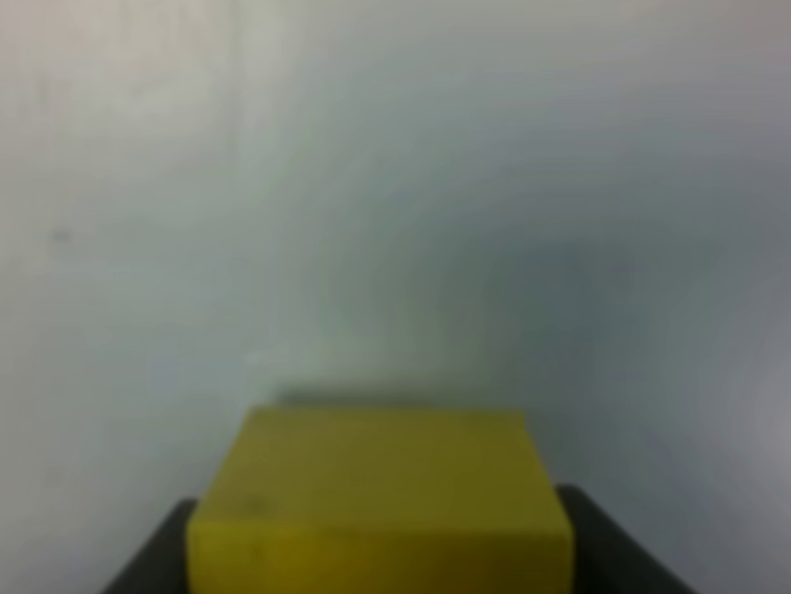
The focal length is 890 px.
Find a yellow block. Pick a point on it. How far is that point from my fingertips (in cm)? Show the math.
Where the fingertips would meet: pixel (358, 537), depth ≈ 12.0 cm
Yellow block: pixel (360, 537), depth ≈ 9.5 cm
Forward = object depth - fingertip depth = 9.5 - 12.0 = -2.5 cm
Right of the fingertips ≈ 0.0 cm
Down from the fingertips ≈ -0.6 cm
Total distance = sqrt(forward^2 + right^2 + down^2) = sqrt((-2.5)^2 + 0.0^2 + (-0.6)^2) = 2.6 cm
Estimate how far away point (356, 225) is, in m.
0.142
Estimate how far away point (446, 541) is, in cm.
9.5
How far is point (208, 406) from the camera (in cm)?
14.7
